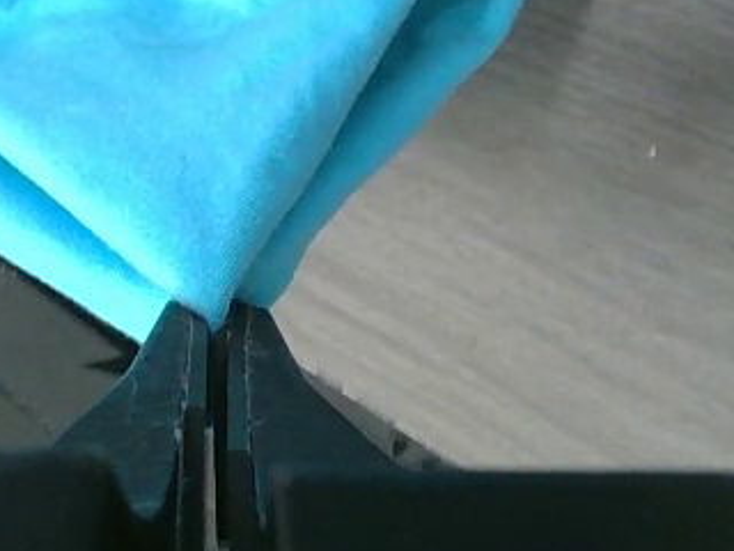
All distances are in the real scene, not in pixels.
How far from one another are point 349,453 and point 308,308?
0.642 ft

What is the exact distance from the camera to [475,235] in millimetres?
243

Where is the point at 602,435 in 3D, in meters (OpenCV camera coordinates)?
(0.059, 0.040, 0.243)

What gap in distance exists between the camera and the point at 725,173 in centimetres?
20.6

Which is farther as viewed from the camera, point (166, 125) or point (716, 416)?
point (716, 416)

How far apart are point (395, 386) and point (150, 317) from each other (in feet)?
0.43

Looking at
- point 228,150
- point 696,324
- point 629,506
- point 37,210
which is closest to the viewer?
point 629,506

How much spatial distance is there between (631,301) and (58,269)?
13.6 centimetres

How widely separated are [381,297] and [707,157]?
97mm

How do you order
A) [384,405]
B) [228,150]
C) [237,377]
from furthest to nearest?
1. [384,405]
2. [228,150]
3. [237,377]

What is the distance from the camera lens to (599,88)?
0.701 ft

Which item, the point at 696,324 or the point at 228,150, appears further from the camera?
the point at 696,324

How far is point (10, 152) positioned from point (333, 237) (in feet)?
0.37

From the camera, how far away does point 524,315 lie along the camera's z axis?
0.24 metres

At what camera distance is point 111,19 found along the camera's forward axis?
18.8 centimetres

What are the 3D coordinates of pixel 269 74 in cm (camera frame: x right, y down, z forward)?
(-1.7, -3.5, 15.3)

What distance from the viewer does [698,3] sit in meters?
0.20

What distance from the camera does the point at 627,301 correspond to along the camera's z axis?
0.747 feet

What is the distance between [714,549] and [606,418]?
214mm

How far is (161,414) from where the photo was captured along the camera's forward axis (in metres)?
0.09

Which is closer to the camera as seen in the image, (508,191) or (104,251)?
(104,251)

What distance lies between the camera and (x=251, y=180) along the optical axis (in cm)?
14.3

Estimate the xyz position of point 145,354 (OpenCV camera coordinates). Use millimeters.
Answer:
(-27, 10, 109)
